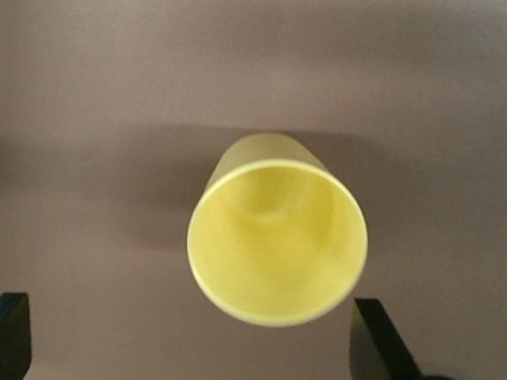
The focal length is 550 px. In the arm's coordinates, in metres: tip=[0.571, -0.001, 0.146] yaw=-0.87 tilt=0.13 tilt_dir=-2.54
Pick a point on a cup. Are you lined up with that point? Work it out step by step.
Cup: pixel (278, 249)
Spot straight below the gripper: (204, 217)
Error right in the image ≈ 0.037 m
Error up in the image ≈ -0.035 m
Image right, in the arm's axes = (cos(yaw), sin(yaw)) = (cos(-0.87), sin(-0.87)) = (0.645, -0.764)
Image up, in the arm's axes = (-sin(yaw), cos(yaw)) = (0.764, 0.645)
Move = error right · image right + error up · image up = 0.037 · (0.645, -0.764) + (-0.035) · (0.764, 0.645) = (-0.003, -0.051) m
Goal = tip + move = (0.571, -0.001) + (-0.003, -0.051) = (0.568, -0.052) m
Distance to move = √((-0.003)² + (-0.051)²) = 0.051 m
Lined up (within 0.02 m)? 0.051 ≥ 0.02, so no
